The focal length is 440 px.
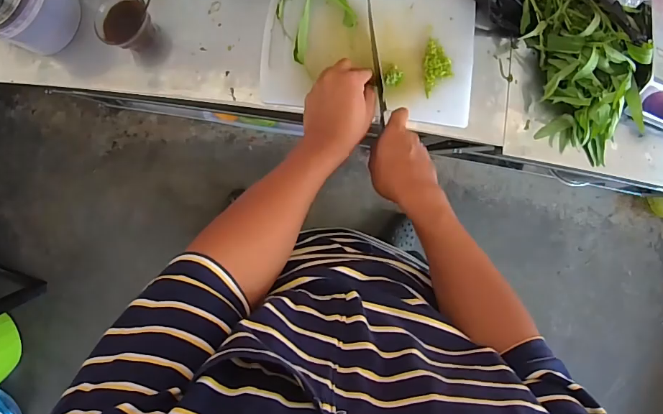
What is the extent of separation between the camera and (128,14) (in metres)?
0.510

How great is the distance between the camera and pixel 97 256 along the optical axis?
53.47 inches

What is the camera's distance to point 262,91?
23.45 inches

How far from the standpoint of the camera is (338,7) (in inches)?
22.82

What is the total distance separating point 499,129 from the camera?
0.624 metres

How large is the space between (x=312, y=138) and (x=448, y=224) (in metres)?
0.181

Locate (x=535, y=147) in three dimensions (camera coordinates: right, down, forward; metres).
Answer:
(0.318, -0.089, 0.633)

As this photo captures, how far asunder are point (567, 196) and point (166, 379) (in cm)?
154.0

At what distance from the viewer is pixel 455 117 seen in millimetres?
611

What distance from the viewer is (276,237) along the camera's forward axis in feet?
1.387

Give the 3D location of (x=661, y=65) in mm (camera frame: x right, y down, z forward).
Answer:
(515, -213, 521)

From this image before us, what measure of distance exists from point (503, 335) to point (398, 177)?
0.215m

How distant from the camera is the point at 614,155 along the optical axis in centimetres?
63.8

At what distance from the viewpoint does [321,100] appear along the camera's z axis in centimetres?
51.8

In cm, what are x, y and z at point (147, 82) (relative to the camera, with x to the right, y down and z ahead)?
(-27.2, -17.9, 59.2)
